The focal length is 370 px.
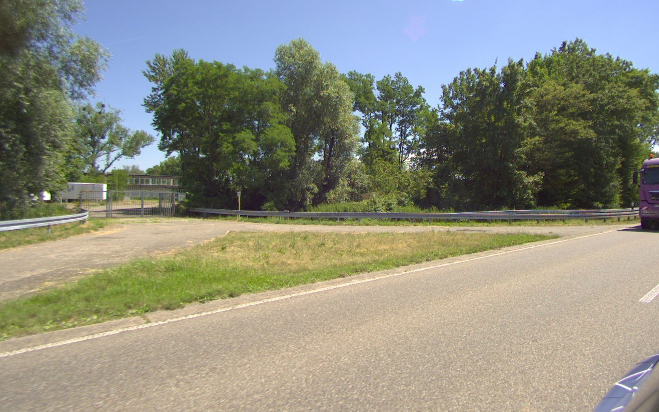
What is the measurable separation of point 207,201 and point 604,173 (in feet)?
105

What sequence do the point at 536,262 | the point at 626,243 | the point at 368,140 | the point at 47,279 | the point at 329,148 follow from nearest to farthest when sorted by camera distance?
1. the point at 47,279
2. the point at 536,262
3. the point at 626,243
4. the point at 329,148
5. the point at 368,140

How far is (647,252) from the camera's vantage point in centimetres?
1011

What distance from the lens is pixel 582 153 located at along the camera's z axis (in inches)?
1098

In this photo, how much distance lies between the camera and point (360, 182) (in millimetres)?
39560

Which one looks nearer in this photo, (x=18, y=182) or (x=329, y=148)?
(x=18, y=182)

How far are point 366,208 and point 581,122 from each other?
15923mm

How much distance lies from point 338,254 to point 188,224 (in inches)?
584

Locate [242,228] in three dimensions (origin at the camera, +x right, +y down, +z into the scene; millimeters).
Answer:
(-4243, 1054, 17887)

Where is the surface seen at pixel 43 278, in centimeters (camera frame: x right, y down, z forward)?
(-553, 134, 716)

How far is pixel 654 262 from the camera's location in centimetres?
853

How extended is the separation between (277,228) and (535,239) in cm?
1139

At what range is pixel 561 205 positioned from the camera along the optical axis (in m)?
26.8

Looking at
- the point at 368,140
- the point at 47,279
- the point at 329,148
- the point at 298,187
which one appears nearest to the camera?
the point at 47,279

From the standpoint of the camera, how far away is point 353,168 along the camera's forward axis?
41258 millimetres

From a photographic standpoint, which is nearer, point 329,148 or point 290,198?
point 290,198

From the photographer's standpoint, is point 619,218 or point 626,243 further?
point 619,218

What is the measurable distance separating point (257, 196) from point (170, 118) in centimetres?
1585

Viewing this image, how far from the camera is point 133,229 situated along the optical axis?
1762cm

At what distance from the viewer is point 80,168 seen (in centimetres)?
7559

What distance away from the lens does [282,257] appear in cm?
846

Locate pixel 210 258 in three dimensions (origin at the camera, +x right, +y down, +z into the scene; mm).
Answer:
(-2561, 1077, 7917)

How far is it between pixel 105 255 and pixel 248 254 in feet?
13.8
